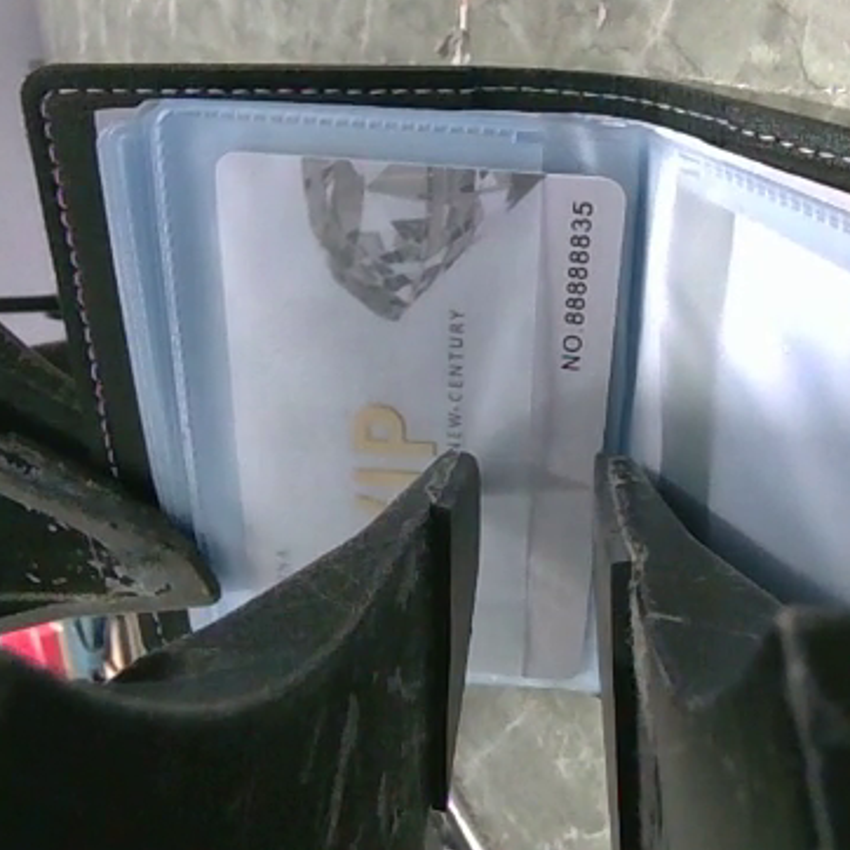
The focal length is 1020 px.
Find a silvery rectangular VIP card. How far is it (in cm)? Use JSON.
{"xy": [414, 278], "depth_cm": 13.3}
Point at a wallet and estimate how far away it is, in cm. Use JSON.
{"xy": [517, 266], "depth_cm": 13.1}
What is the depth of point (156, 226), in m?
0.133
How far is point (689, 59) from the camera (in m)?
0.128
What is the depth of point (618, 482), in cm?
12.6
